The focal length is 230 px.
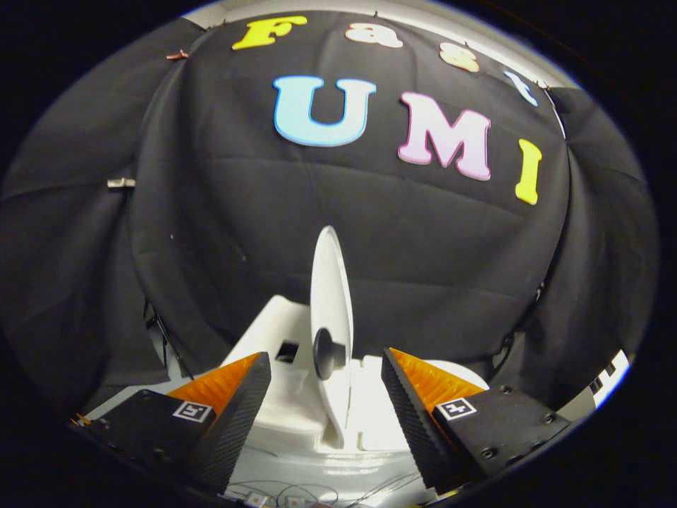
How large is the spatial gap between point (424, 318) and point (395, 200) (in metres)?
0.529

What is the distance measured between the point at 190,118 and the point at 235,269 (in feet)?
2.199

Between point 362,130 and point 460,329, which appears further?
point 460,329

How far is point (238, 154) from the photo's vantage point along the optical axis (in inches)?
24.48

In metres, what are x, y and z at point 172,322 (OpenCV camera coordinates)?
(-0.759, 0.355, 0.815)

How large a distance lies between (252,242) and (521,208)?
1049mm

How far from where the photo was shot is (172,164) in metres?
0.612

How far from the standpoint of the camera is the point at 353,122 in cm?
61.6

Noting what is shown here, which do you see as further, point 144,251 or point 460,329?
point 460,329

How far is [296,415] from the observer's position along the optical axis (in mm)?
230

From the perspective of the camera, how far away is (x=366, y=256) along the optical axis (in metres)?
0.748

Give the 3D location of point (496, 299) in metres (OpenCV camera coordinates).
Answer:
(0.708, 0.221, 0.836)

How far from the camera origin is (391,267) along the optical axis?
2.509 feet

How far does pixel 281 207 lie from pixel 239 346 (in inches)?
19.14

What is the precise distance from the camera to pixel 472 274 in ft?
2.599

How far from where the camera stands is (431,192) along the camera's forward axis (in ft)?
2.284

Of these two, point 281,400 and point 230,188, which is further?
point 230,188

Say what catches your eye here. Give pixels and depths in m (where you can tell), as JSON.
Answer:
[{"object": "bright strip", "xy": [608, 381]}, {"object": "small white toilet", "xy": [272, 331], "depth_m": 0.420}, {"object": "dark round knob", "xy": [325, 351]}]
